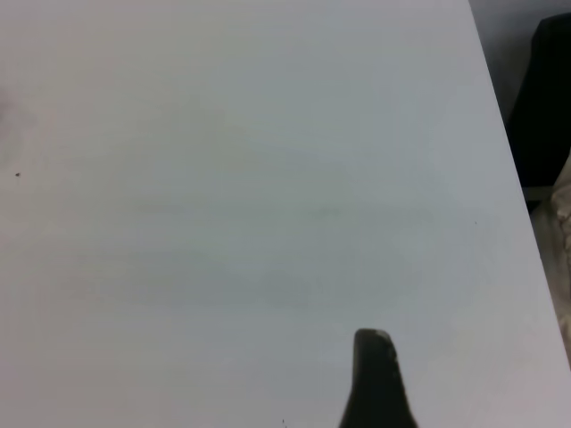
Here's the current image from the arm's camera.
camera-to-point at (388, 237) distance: 52.9 cm.
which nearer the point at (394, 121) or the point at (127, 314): The point at (127, 314).
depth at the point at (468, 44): 66.7 cm.
